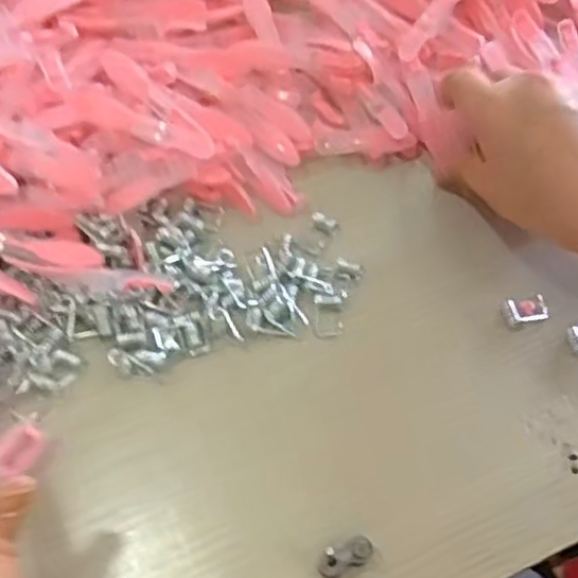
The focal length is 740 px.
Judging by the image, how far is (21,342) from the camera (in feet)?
1.263

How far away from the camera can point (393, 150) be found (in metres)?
0.419

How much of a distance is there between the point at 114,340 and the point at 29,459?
0.068 metres

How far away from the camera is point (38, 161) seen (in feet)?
1.321

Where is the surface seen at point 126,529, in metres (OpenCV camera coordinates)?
(-0.072, 0.110, 0.343)

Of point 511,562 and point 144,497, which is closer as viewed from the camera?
point 511,562

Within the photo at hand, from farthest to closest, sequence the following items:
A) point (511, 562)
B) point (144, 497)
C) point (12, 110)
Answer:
point (12, 110) → point (144, 497) → point (511, 562)

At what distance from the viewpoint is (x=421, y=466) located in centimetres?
33.0

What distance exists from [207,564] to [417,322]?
0.151 meters

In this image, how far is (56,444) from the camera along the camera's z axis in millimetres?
359

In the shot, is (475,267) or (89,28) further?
(89,28)

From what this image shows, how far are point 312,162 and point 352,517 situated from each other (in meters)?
0.203

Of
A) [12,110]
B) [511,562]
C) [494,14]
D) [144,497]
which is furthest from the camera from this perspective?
[494,14]

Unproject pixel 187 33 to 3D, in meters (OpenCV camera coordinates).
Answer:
(-0.057, -0.149, 0.461)

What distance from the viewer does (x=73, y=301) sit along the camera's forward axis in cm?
38.7

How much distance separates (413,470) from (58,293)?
195 millimetres

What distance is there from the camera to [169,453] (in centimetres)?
36.0

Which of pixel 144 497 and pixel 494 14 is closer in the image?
pixel 144 497

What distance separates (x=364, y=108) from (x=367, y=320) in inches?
5.31

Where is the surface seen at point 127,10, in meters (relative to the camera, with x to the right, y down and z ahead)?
(-0.091, -0.162, 0.465)

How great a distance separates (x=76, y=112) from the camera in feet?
1.368

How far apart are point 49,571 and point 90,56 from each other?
274mm

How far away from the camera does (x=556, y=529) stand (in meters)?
0.306
